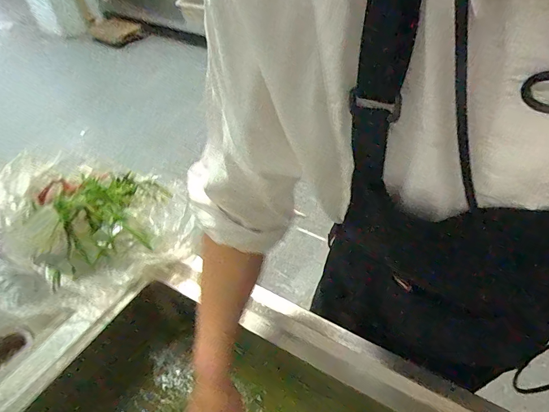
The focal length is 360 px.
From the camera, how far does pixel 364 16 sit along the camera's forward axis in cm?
19.2

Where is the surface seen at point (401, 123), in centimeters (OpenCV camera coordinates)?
(7.5, -4.8, 21.0)

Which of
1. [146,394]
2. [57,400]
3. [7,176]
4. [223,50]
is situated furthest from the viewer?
[7,176]

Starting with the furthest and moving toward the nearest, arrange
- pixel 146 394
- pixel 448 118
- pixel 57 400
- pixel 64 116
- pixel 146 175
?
pixel 64 116 > pixel 146 175 > pixel 146 394 > pixel 57 400 > pixel 448 118

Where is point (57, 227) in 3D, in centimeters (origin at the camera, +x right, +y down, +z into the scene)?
(-35.6, 3.8, 60.9)

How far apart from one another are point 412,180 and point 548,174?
0.237 feet

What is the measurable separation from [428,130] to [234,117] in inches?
5.58

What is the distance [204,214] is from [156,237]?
247 millimetres

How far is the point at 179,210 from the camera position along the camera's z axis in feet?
2.235

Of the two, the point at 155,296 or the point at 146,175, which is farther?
the point at 146,175

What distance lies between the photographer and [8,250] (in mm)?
605

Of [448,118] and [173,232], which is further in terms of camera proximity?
[173,232]

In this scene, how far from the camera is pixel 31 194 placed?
72.9 cm

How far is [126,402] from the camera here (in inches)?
21.60

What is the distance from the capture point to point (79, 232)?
2.008 ft

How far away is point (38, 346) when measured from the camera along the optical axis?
0.519 m

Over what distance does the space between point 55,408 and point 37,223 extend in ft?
0.951

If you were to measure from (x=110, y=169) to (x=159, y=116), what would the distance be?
3.007 ft

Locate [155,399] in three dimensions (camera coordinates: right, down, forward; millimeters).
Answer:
(-193, 316, 568)

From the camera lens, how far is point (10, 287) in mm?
586

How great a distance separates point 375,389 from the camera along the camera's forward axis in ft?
1.625

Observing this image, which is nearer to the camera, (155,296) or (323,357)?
(323,357)

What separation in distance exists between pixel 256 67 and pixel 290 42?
27 millimetres
